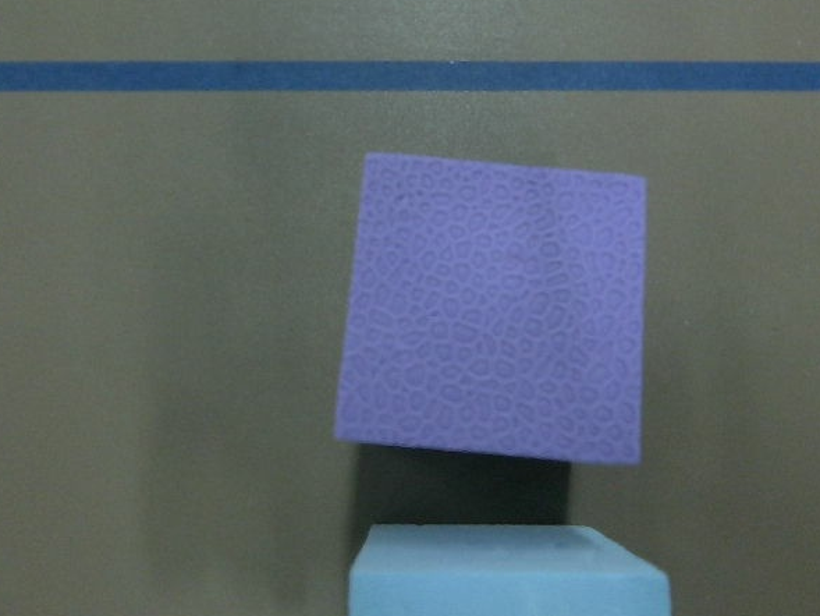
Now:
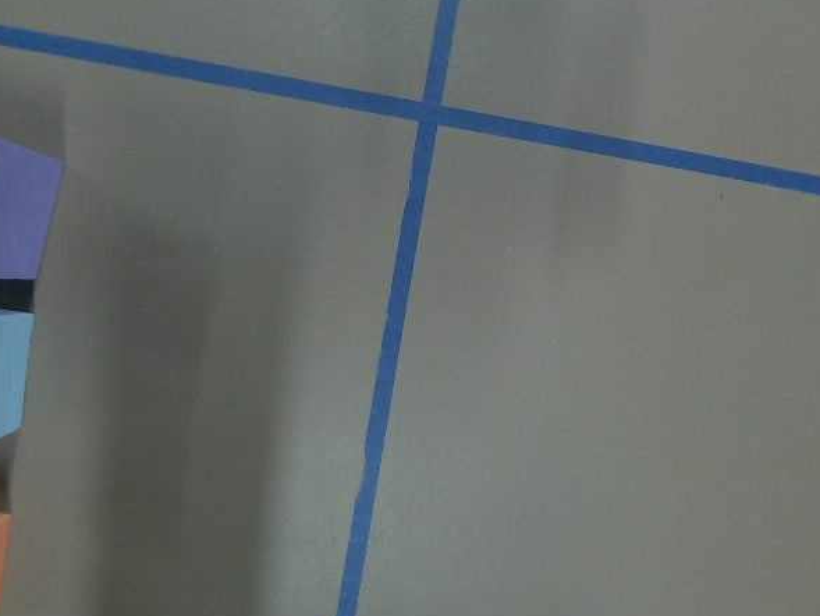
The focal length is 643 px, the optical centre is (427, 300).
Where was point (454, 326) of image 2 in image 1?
out of view
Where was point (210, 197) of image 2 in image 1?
[818, 262]
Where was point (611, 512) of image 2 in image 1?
out of view
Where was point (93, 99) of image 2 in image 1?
[602, 144]
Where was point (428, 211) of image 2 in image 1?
out of view
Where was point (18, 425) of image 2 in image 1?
out of view
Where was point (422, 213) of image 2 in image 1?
out of view
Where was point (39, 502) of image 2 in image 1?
out of view
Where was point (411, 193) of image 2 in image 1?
out of view
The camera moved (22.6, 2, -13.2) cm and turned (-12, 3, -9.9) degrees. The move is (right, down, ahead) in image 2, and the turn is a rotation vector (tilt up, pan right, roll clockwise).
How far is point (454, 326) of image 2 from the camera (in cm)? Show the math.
In image 1: out of view, so can't triangulate
Estimated depth: about 34.4 cm
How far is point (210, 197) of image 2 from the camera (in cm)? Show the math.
In image 1: (818, 262)
Lens distortion: small
With the camera's turn undone = (818, 262) rotated by (12, -3, 9.9) degrees = (794, 193)
Disparity in x = 794 - 210 = 584 px
Pixels from centre = 794 - 427 = 367 px
Depth = (focal length * move right - pixels from centre * move ahead) / disparity = (643 * 22.6 - 367 * (-13.2)) / 584 = (14531.8 - (-4844.4)) / 584 = 19376.2 / 584 = 33.2 cm
